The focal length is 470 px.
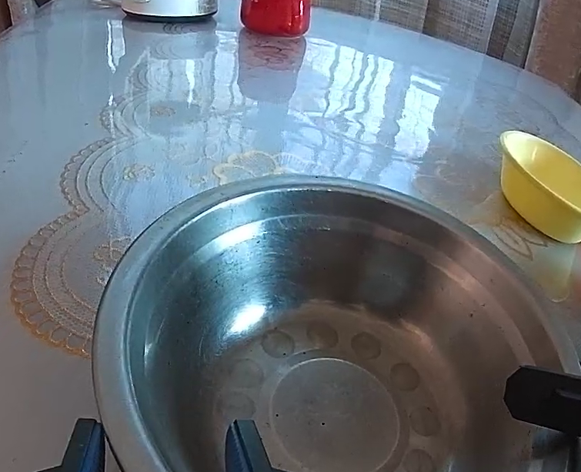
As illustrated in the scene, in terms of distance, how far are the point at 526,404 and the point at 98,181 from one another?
25.3 cm

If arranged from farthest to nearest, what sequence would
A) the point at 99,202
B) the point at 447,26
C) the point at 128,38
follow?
1. the point at 447,26
2. the point at 128,38
3. the point at 99,202

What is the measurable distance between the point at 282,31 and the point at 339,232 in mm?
443

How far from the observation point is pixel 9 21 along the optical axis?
2.930 ft

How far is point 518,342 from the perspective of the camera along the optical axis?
0.179m

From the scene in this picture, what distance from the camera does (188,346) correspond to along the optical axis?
0.549 ft

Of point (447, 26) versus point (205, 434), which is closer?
point (205, 434)

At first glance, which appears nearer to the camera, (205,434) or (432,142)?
(205,434)

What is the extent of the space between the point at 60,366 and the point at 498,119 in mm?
535

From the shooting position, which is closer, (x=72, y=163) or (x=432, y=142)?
(x=72, y=163)

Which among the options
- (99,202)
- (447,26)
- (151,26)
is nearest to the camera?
(99,202)

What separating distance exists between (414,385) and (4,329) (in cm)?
18.3

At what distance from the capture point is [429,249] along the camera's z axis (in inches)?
8.23

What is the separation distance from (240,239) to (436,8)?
3.617 ft

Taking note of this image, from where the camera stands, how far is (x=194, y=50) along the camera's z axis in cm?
49.2

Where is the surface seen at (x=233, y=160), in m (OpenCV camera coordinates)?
(-0.037, -0.051, 0.314)

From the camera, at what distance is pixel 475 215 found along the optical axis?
1.084ft

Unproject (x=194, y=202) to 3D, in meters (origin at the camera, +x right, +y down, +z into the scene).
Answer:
(-0.037, -0.013, 0.180)

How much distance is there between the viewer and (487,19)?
3.362 ft

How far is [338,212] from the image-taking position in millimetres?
209

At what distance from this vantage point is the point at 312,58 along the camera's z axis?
0.533 metres

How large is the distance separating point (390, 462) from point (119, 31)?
55.0 cm

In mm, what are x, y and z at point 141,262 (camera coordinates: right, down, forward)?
(-49, 8, 150)
